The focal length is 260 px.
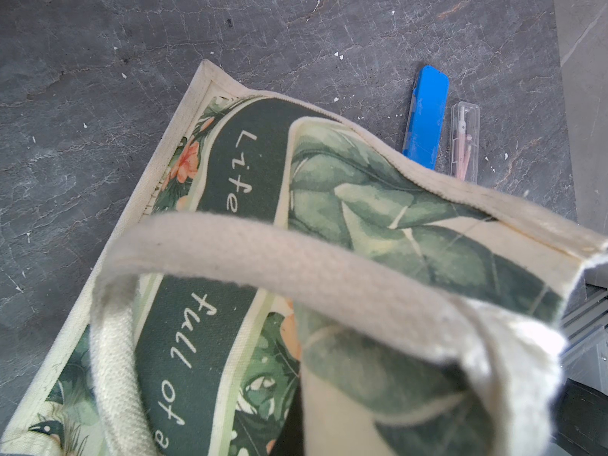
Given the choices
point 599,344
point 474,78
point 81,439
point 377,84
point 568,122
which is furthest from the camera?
point 599,344

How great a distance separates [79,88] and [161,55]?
0.256ft

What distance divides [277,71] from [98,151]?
0.198 metres

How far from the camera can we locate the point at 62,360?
0.851ft

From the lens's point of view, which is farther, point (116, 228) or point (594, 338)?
point (594, 338)

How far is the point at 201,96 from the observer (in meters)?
0.278

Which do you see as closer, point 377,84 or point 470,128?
point 377,84

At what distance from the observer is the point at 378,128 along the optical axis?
0.337 m

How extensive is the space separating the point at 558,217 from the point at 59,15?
0.389 m

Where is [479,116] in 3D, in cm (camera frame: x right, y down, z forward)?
(28.4, -16.8, 38.4)

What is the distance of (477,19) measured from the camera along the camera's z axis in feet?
1.230

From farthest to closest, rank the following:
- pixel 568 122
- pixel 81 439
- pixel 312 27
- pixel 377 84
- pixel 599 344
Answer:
1. pixel 599 344
2. pixel 568 122
3. pixel 377 84
4. pixel 312 27
5. pixel 81 439

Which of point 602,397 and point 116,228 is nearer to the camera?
point 116,228

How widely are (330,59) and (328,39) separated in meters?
0.022

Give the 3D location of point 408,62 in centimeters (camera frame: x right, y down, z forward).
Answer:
(14.9, -22.1, 34.4)

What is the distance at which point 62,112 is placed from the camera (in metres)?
0.250

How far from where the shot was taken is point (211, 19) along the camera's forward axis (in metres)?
0.276

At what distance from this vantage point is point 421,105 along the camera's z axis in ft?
1.106

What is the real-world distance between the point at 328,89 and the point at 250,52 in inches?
3.80

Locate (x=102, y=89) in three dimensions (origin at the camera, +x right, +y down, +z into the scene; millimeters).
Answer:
(-191, -124, 256)

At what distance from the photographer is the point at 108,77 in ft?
0.842

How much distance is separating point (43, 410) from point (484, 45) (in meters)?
0.689

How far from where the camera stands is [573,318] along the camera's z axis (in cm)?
47.8
